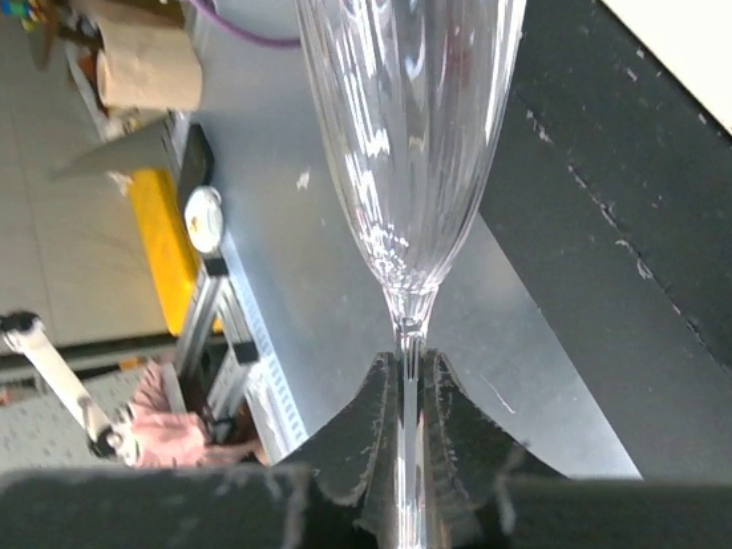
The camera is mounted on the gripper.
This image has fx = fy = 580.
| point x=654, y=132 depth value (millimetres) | 253 |
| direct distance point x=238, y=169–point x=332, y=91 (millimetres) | 585 |
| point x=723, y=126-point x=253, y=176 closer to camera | point x=723, y=126 |
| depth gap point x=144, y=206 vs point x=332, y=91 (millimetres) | 2703 |
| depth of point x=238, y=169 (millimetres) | 679 |
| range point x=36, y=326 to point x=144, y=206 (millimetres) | 2233 |
